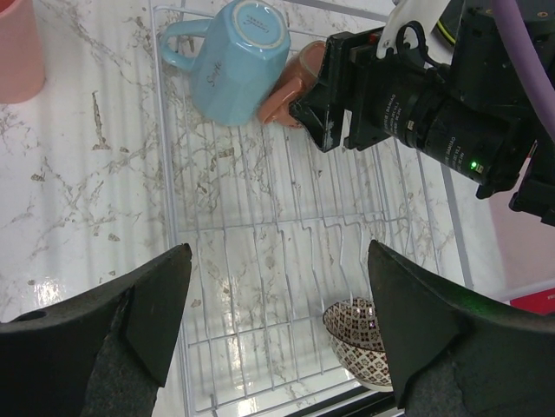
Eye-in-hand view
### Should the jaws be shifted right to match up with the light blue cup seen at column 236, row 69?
no

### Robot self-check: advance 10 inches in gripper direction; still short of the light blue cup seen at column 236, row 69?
no

